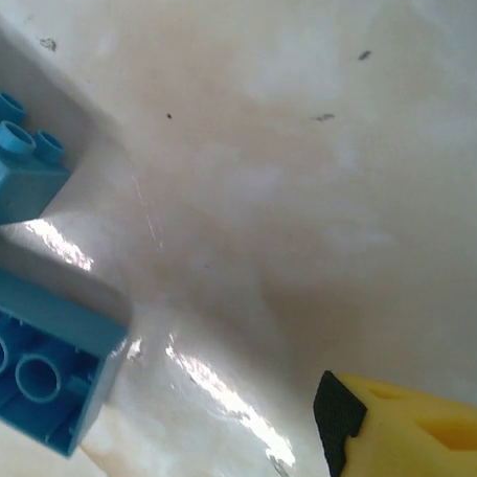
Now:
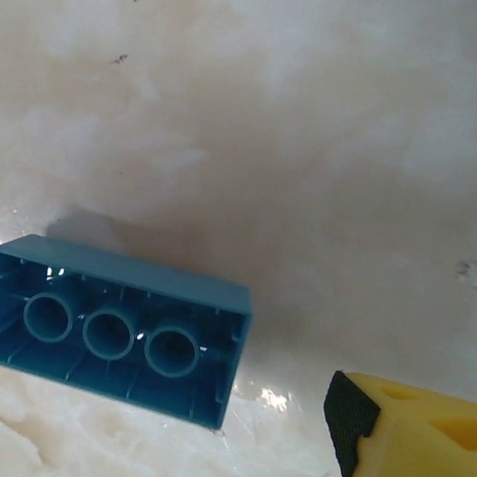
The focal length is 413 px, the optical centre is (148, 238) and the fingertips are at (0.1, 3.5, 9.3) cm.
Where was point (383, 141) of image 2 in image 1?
out of view
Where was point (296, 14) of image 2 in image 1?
out of view
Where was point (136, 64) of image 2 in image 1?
[341, 127]
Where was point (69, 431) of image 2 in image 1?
out of view
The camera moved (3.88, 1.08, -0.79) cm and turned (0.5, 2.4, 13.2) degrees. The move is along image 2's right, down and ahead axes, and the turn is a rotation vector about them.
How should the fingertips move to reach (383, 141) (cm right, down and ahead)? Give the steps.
Same point in image 1: out of view, so can't triangulate
Depth by eye ~ 10.2 cm
Right of the camera = (x - centre x) * depth / focal length = (383 - 148) * 10.2 / 413 = 5.8 cm
Down from the camera = (y - centre y) * depth / focal length = (141 - 238) * 10.2 / 413 = -2.4 cm
From the fingertips = (right, down, depth) - fingertips = (5.8, -2.4, 10.2) - (0.1, 3.5, 9.3) = (5.7, -5.9, 0.9) cm
Would the fingertips close on that exact spot? no
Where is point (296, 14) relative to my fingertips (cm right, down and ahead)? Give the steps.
Same point in image 1: out of view, so can't triangulate
Depth by eye ~ 10.0 cm
Right of the camera = (x - centre x) * depth / focal length = (296 - 148) * 10.0 / 413 = 3.6 cm
Down from the camera = (y - centre y) * depth / focal length = (14 - 238) * 10.0 / 413 = -5.4 cm
From the fingertips = (right, down, depth) - fingertips = (3.6, -5.4, 10.0) - (0.1, 3.5, 9.3) = (3.5, -8.9, 0.7) cm
Would the fingertips close on that exact spot? no
